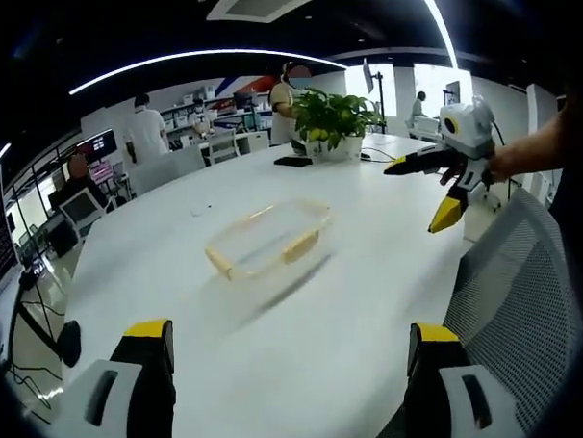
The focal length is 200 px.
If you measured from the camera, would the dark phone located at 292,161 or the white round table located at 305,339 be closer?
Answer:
the white round table
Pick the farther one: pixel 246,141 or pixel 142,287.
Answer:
pixel 246,141
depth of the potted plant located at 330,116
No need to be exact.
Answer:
~73 centimeters
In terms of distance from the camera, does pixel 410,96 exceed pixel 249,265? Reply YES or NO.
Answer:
YES
